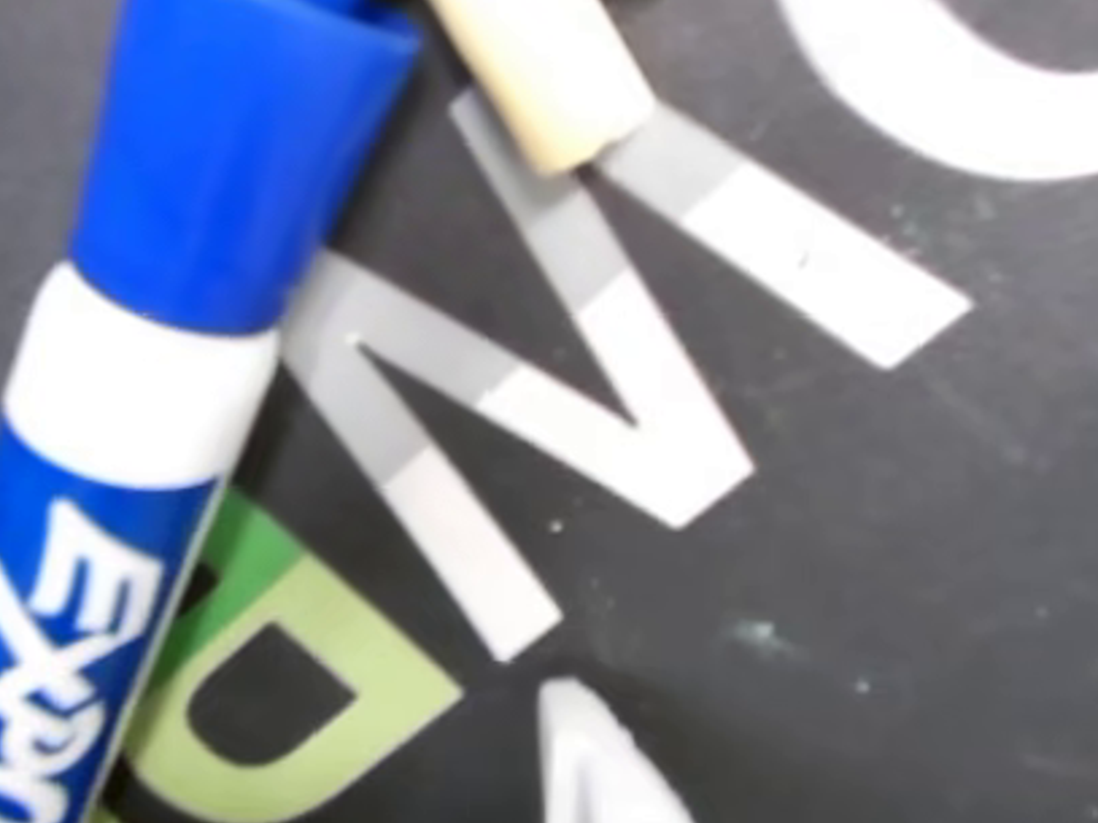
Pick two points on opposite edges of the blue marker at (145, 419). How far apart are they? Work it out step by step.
True span ≈ 1.6 cm
Edge pixels: (9, 378), (238, 448)
Span in the image = √((238 − 9)² + (448 − 378)²) = 239 px
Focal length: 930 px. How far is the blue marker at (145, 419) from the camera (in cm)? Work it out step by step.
Distance = focal length × true span / span in the image = 930 × 1.6 / 239 = 6.2 cm
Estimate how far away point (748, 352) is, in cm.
7.5
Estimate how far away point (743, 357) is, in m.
0.075
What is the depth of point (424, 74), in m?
0.070
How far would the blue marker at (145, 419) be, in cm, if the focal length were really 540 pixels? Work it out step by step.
Distance = focal length × true span / span in the image = 540 × 1.6 / 239 = 3.6 cm
